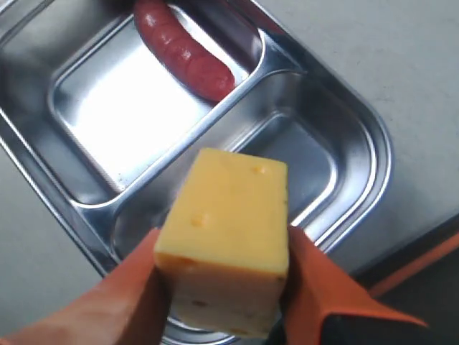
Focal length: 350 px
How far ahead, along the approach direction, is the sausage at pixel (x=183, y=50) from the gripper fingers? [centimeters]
Approximately 13.0 centimeters.
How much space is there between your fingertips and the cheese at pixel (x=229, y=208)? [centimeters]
Approximately 2.8 centimeters.
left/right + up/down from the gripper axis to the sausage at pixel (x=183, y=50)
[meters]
0.026 meters to the left; 0.057 meters up.
